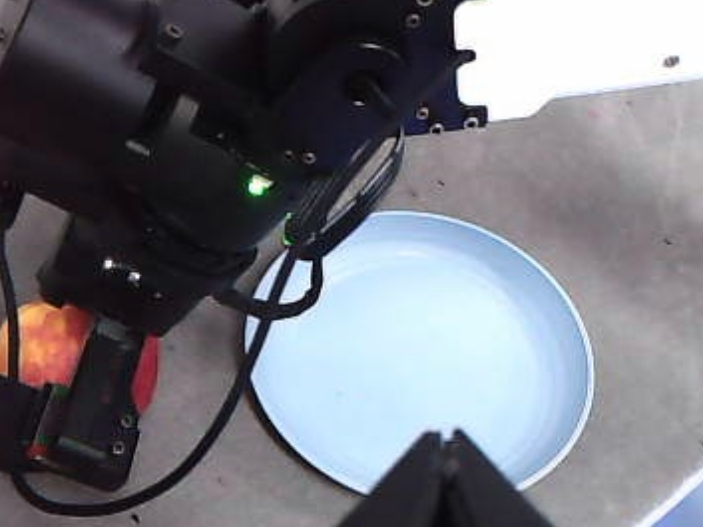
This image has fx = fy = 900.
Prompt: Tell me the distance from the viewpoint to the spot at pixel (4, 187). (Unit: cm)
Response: 35.5cm.

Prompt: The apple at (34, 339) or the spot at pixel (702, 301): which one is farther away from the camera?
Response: The spot at pixel (702, 301).

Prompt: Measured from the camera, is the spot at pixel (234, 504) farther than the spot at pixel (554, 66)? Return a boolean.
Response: True

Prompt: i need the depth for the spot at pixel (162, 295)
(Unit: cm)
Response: 38.0cm.

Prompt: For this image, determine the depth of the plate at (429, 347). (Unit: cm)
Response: 52.2cm.

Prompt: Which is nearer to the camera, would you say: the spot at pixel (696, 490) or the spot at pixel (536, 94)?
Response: The spot at pixel (536, 94).

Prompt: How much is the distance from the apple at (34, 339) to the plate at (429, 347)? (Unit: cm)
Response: 21.5cm.

